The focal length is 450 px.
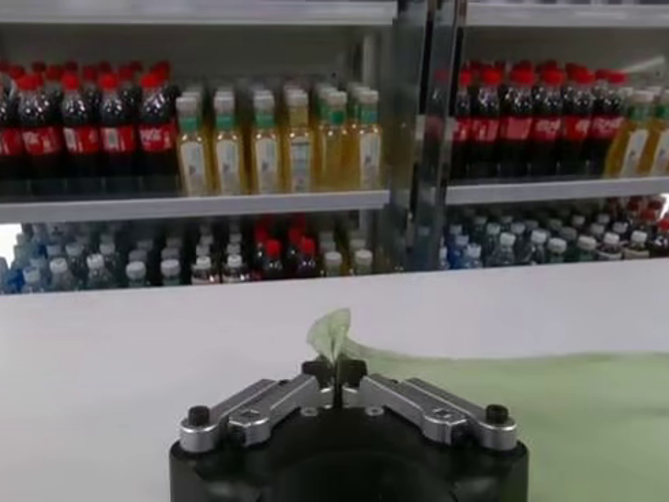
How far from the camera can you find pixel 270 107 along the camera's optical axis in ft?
2.907

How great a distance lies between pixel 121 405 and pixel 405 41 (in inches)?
31.46

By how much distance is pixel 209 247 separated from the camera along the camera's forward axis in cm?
102.8

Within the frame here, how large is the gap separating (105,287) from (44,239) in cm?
26.9

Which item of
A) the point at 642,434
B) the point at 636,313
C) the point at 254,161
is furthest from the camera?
the point at 254,161

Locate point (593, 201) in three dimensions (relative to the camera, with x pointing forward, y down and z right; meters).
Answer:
(1.339, -0.143, 0.743)

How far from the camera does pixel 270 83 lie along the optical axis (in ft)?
3.433

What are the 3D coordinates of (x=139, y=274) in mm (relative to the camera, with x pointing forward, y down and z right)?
(935, 51, -417)

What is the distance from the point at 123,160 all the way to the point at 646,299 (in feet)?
2.790

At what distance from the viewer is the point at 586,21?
3.078 feet

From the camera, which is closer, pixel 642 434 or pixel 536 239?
pixel 642 434

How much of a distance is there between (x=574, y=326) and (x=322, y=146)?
0.659 metres

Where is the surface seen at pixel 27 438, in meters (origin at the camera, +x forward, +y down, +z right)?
(0.247, 0.109, -0.178)

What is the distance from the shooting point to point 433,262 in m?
0.917

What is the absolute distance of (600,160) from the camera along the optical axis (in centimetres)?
107.5

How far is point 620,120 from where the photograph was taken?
103.5 centimetres

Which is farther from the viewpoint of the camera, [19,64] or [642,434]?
[19,64]

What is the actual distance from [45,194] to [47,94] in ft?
0.620

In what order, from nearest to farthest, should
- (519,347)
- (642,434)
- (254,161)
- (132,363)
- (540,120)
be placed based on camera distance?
(642,434) → (132,363) → (519,347) → (254,161) → (540,120)

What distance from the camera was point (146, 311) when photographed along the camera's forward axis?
0.372 meters

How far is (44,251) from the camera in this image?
1012mm

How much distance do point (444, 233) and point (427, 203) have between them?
333 millimetres

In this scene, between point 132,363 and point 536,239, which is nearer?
point 132,363
